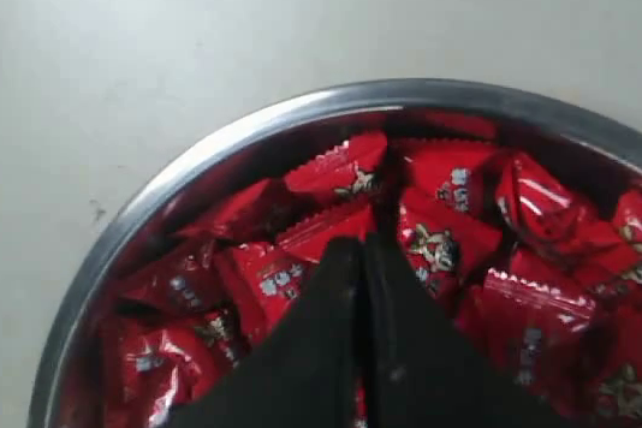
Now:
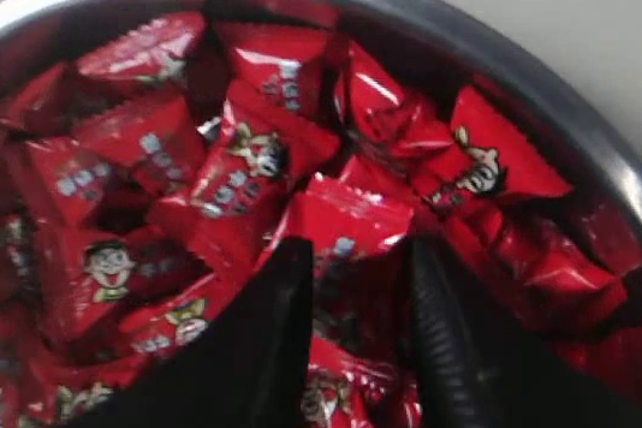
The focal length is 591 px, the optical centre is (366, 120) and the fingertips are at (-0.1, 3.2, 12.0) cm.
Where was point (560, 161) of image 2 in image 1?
out of view
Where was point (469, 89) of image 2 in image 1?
[633, 192]
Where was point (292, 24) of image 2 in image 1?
[458, 138]
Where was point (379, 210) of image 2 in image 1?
[559, 302]
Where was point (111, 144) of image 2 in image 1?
[307, 248]
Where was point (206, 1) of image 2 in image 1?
[389, 123]
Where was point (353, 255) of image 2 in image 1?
[542, 343]
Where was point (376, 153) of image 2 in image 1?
[549, 250]
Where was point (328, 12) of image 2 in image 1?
[490, 127]
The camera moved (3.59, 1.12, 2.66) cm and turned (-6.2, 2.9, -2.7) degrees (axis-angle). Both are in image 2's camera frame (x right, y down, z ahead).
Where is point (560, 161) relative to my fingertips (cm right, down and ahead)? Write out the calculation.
In image 1: out of view, so can't triangulate
Depth by eye ≈ 11.9 cm
Right of the camera = (x - centre x) × depth / focal length = (560 - 366) × 11.9 / 591 = 3.9 cm
Down from the camera = (y - centre y) × depth / focal length = (161 - 120) × 11.9 / 591 = 0.8 cm
Offset = (right, down, depth) - fingertips = (3.9, 0.8, 11.9) - (-0.1, 3.2, 12.0) = (4.0, -2.4, -0.1) cm
Between the fingers? no
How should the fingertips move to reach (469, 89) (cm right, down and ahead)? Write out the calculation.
In image 1: (633, 192)
Lens distortion: small
With the camera's turn undone = (633, 192) rotated by (6.2, -2.9, 2.7) degrees = (594, 138)
Shift in x = 594 - 469 = 125 px
Pixels from centre = 594 - 366 = 228 px
Depth = (focal length × move right - pixels from centre × move ahead) / shift = (591 × 3.59 - 228 × 2.66) / 125 = (2121.69 - 606.48) / 125 = 1515.21 / 125 = 12.1 cm
Right of the camera = (x - centre x) × depth / focal length = (469 - 366) × 12.1 / 591 = 2.1 cm
Down from the camera = (y - centre y) × depth / focal length = (89 - 120) × 12.1 / 591 = -0.6 cm
Offset = (right, down, depth) - fingertips = (2.1, -0.6, 12.1) - (-0.1, 3.2, 12.0) = (2.2, -3.8, 0.1) cm
Between the fingers? no
